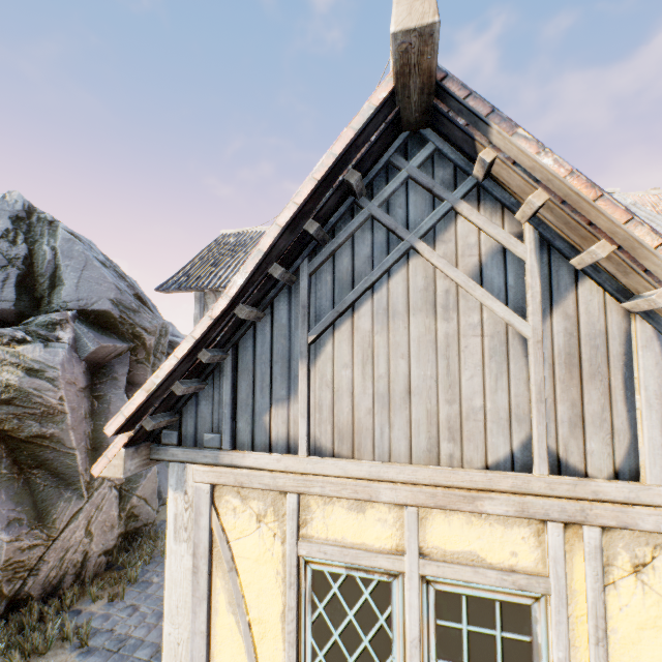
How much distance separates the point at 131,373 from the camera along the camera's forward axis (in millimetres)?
7477

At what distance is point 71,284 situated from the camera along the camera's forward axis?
21.3ft

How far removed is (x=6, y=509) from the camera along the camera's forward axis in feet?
15.5

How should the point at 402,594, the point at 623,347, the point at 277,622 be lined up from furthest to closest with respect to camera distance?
the point at 277,622 > the point at 402,594 > the point at 623,347

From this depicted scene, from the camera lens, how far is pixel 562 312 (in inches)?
85.2

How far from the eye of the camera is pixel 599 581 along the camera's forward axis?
1965mm

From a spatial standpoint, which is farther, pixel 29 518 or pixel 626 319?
pixel 29 518

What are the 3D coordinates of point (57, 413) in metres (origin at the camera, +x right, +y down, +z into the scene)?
(-4.45, 1.34, 5.38)

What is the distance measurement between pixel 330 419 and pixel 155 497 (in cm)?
685

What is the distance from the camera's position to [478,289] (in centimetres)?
226

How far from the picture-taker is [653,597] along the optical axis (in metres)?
1.93

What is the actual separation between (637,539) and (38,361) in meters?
7.40

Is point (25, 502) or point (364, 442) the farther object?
point (25, 502)

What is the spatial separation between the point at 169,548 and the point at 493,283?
3.27 meters

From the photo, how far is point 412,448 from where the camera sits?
233 cm

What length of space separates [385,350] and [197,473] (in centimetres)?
179

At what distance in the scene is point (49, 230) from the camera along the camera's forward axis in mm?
6840

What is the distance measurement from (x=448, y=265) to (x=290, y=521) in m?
2.19

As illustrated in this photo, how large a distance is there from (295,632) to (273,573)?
15.8 inches

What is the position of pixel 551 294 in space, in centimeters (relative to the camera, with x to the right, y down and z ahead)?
(146, -24, 219)

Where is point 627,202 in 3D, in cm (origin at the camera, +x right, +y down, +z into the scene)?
(853, -371, 952)

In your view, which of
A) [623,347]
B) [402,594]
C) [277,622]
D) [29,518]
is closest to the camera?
[623,347]

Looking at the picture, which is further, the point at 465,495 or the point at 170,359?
the point at 170,359
